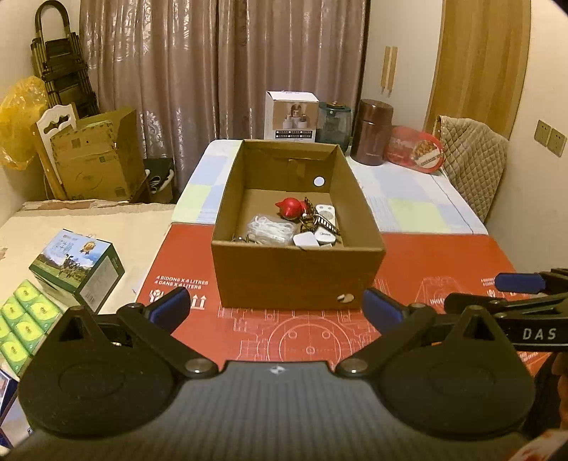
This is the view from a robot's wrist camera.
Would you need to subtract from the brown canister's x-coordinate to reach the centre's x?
yes

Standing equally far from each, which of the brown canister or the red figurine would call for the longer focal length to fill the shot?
the red figurine

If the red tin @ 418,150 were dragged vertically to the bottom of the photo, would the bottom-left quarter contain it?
no

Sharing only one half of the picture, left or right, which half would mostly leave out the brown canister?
left

